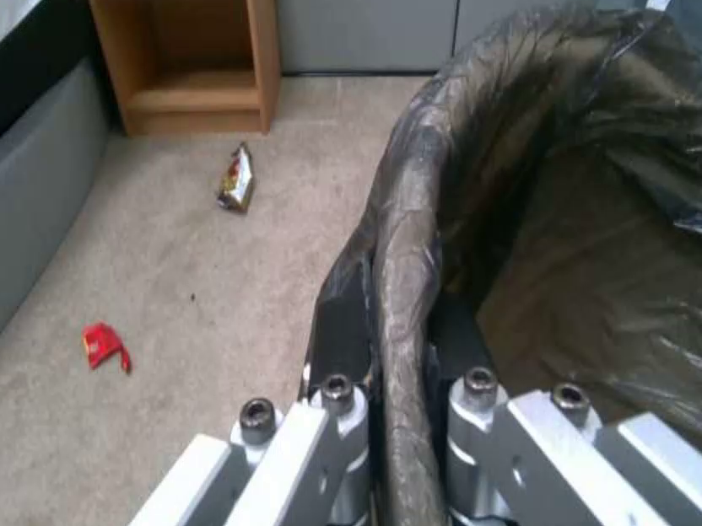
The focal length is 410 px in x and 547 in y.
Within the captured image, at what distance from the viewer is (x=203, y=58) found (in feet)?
4.509

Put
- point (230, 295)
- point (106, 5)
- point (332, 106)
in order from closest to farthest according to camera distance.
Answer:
point (230, 295) < point (106, 5) < point (332, 106)

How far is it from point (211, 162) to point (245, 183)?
16.7cm

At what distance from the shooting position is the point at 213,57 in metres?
1.377

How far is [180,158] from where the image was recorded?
43.10 inches

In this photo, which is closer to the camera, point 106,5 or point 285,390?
point 285,390

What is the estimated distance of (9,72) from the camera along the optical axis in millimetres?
748

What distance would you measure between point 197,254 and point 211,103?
0.461 meters

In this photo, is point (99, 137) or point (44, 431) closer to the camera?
point (44, 431)

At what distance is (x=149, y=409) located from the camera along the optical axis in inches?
25.03

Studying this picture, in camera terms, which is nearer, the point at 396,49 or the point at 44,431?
the point at 44,431

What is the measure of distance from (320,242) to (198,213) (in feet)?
0.966

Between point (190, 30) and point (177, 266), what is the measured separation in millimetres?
787

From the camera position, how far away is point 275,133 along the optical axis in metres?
1.193

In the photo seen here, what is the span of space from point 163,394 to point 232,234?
329 mm

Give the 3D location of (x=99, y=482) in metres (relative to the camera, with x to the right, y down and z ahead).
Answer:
(-0.350, 0.230, 0.564)

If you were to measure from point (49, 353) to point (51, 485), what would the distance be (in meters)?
0.204

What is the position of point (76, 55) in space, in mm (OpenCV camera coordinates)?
(-633, -360, 949)

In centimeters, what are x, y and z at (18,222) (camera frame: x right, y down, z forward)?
(-60.3, -5.6, 74.0)

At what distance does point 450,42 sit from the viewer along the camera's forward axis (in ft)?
4.580

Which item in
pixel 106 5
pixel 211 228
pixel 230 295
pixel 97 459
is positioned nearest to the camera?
pixel 97 459

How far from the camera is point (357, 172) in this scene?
1.072 meters

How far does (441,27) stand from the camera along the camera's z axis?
1.376 m
